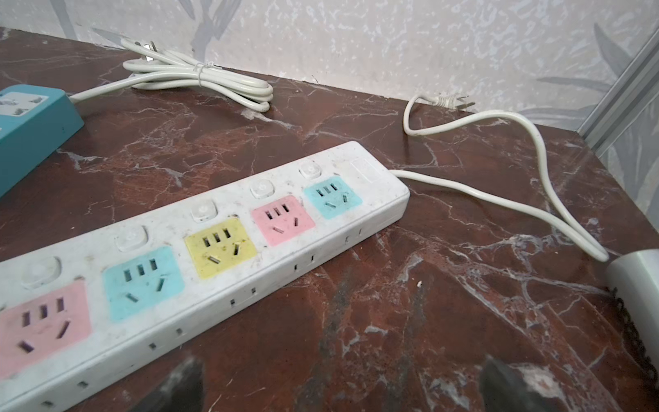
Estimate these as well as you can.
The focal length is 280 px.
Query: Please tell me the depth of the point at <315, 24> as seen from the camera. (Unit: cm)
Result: It's about 39.0cm away.
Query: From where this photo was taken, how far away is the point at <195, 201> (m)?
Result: The depth is 0.197m.
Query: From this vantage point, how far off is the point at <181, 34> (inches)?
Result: About 16.9in from the camera.
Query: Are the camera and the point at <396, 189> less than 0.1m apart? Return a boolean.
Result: False
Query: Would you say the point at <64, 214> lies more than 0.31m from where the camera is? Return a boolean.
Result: False
